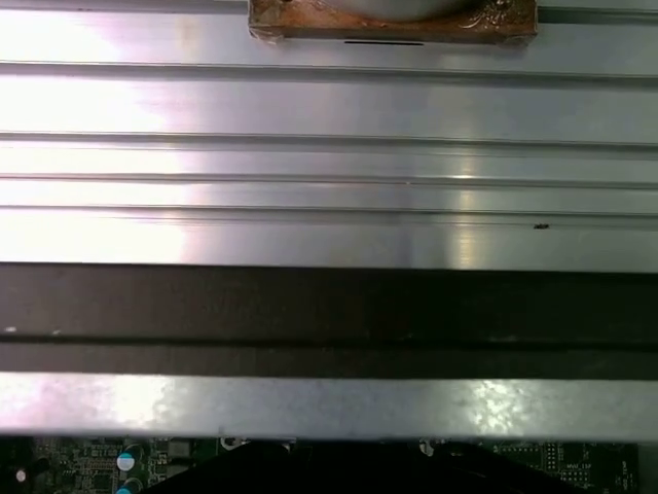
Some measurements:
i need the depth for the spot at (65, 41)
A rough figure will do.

Maybe 9 inches.

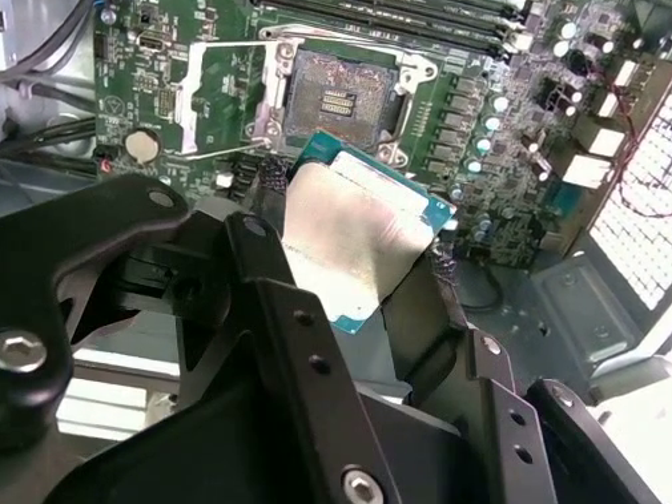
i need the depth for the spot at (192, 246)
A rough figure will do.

Maybe 4 inches.

